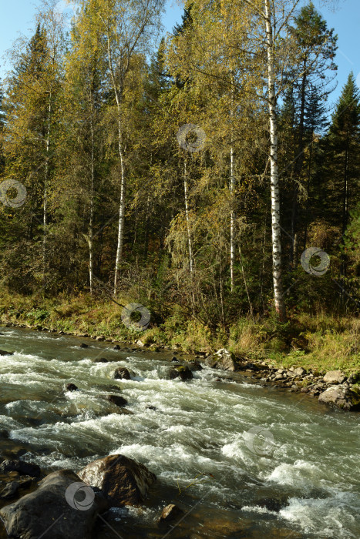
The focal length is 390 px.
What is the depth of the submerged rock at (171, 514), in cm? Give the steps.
Edges: (161, 512), (183, 512)
Actual size ≈ 21.3 cm
Size in pixels = 183 − 161 = 22 px
Depth = focal length × actual size / size in pixels = 390 × 21.3 / 22 = 377.6 cm
